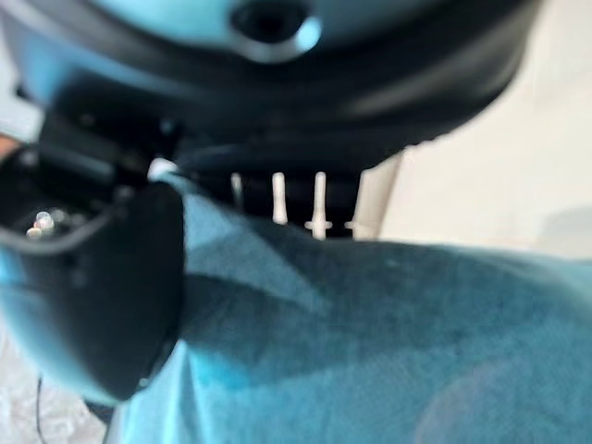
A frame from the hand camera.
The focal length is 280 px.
Input: depth from camera for the spot at pixel <209, 22>
(Unit: mm)
Output: 46mm
Input: Which is nearest the camera out of the spot at pixel <180, 113> and the spot at pixel <278, 377>?
Output: the spot at pixel <180, 113>
Input: Checking: how far is the spot at pixel <499, 212> from my camera right now in mm?
Output: 357mm
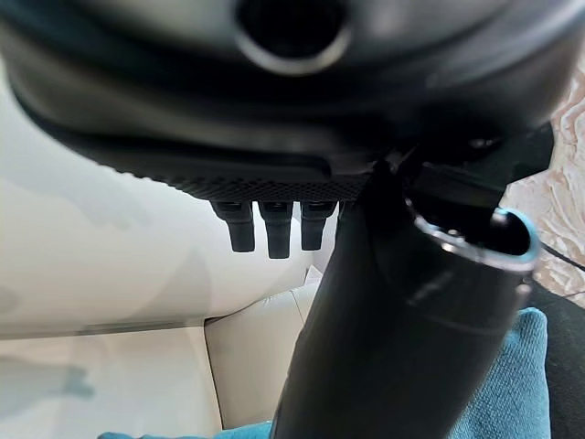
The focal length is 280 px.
Input: depth from camera for the spot at pixel <475, 101>
(Unit: mm)
Output: 54mm
Input: Which is nearest the camera out of the spot at pixel <211, 424> and the spot at pixel <364, 347>?
Output: the spot at pixel <364, 347>
Input: Checking: how far is the spot at pixel <446, 177> from my camera right now in mm?
Output: 63mm
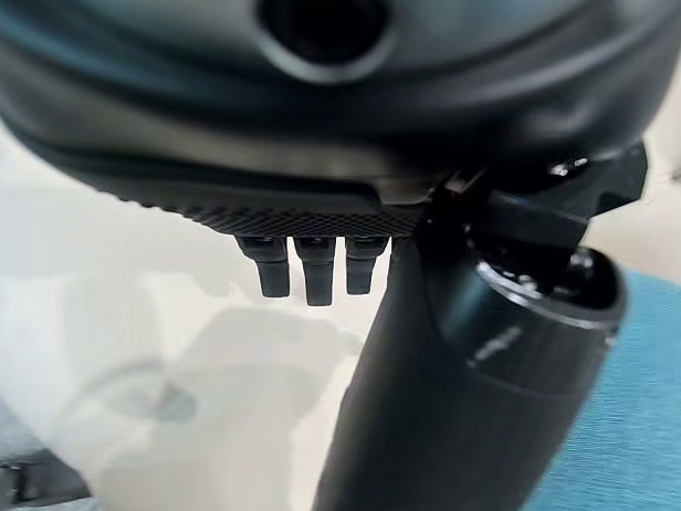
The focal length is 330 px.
Input: depth from camera for the spot at pixel <385, 225>
(Unit: mm)
Output: 82mm
Input: Which is nearest the camera out of the spot at pixel <386, 506> and the spot at pixel <313, 340>?
Output: the spot at pixel <386, 506>
Input: Checking: how far is the spot at pixel <565, 365> from my camera right now in mm?
Output: 55mm
